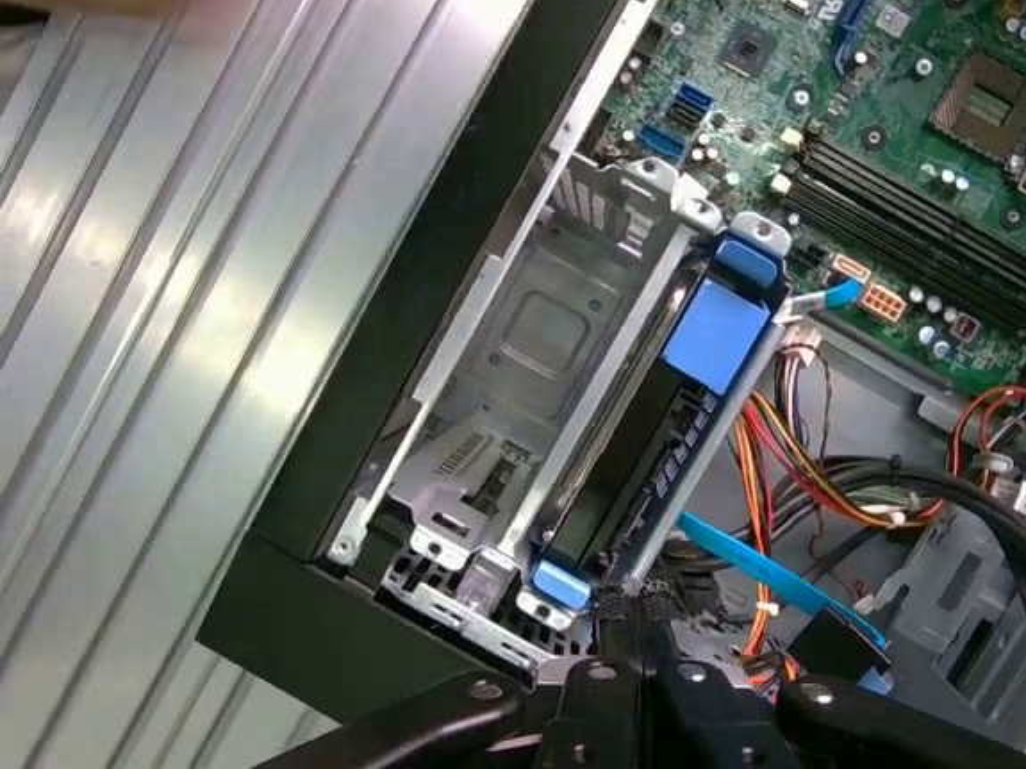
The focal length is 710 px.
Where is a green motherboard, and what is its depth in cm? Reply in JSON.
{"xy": [827, 116], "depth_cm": 32.6}
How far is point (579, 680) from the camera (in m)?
0.111
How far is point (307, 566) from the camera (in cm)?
18.8
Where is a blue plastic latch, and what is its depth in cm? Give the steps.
Location: (711, 341)
Edge pixels: (691, 377), (737, 297)
Span in pixels = √((737 - 691)² + (377 - 297)²) = 92 px
Physical span ≈ 2.6 cm
Depth = focal length · physical span / span in pixels = 710 · 2.6 / 92 = 20.1 cm
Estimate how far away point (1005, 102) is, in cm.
32.3
